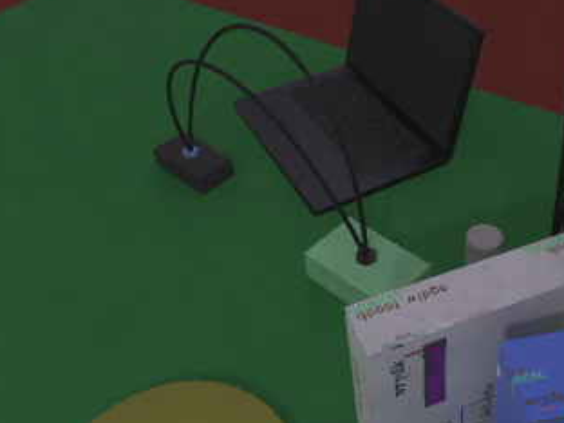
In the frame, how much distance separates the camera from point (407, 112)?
1.073 meters

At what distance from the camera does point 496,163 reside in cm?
99.5

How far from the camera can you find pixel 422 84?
3.361ft

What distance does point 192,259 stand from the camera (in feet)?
3.079

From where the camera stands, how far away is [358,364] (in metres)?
0.599

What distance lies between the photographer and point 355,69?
1.198 metres

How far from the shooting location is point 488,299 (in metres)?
0.571

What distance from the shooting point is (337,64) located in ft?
4.106

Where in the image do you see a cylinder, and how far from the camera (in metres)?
[483, 243], 0.828 metres

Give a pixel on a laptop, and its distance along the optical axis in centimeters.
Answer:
(375,94), 114.2 centimeters

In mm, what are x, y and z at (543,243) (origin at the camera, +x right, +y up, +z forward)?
(225, -27, 606)
